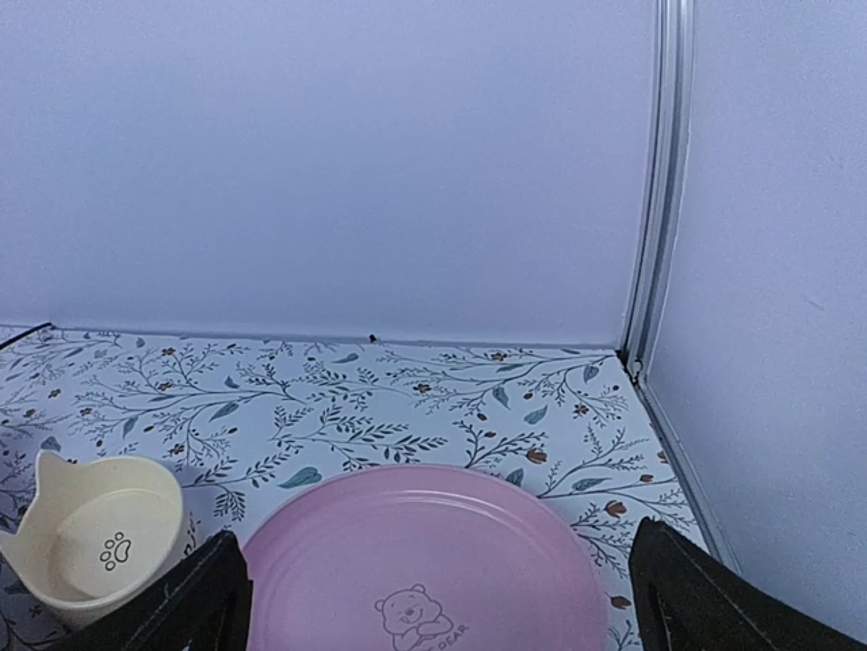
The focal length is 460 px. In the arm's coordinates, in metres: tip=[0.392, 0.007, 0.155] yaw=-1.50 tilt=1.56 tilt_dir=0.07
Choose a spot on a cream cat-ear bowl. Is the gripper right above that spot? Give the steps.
Cream cat-ear bowl: pixel (95, 543)
Going straight down, the gripper lands: below the picture
Gap right in the picture ≈ -0.227 m
Gap up in the picture ≈ 0.079 m
Picture right, in the arm's axes = (cos(yaw), sin(yaw)) = (cos(-1.50), sin(-1.50)) = (0.071, -0.997)
Picture up, in the arm's axes = (-sin(yaw), cos(yaw)) = (0.997, 0.071)
Move = gap right · picture right + gap up · picture up = -0.227 · (0.071, -0.997) + 0.079 · (0.997, 0.071) = (0.063, 0.232) m
New position = tip + move = (0.392, 0.007) + (0.063, 0.232) = (0.455, 0.239) m
Length of the move = √(0.063² + 0.232²) = 0.240 m
Lined up (within 0.02 m)? 0.240 ≥ 0.02, so no
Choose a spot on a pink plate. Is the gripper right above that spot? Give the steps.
Pink plate: pixel (420, 558)
Going straight down, the gripper lands: below the picture
Gap right in the picture ≈ -0.011 m
Gap up in the picture ≈ 0.100 m
Picture right, in the arm's axes = (cos(yaw), sin(yaw)) = (cos(-1.50), sin(-1.50)) = (0.071, -0.997)
Picture up, in the arm's axes = (-sin(yaw), cos(yaw)) = (0.997, 0.071)
Move = gap right · picture right + gap up · picture up = -0.011 · (0.071, -0.997) + 0.100 · (0.997, 0.071) = (0.099, 0.018) m
New position = tip + move = (0.392, 0.007) + (0.099, 0.018) = (0.491, 0.025) m
Length of the move = √(0.099² + 0.018²) = 0.101 m
Lined up (within 0.02 m)? 0.101 ≥ 0.02, so no
